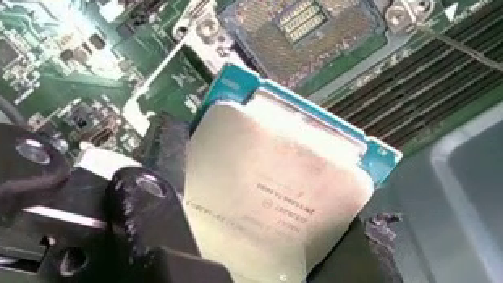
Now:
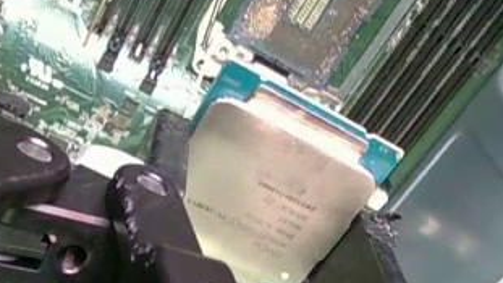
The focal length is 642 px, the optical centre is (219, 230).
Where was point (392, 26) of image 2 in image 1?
[363, 68]
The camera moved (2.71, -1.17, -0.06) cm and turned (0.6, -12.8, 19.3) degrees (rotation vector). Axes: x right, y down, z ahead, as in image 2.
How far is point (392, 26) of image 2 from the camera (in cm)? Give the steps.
Same point in image 1: (363, 68)
Lens distortion: small
With the camera's turn undone = (363, 68) rotated by (-0.6, 12.8, -19.3) degrees = (453, -2)
Parallax in x = 453 - 392 = 61 px
Pixels from centre = 453 - 219 = 234 px
Depth = (focal length * move right - pixels from centre * move ahead) / parallax = (642 * 2.71 - 234 * (-0.06)) / 61 = (1739.82 - (-14.04)) / 61 = 1753.86 / 61 = 28.8 cm
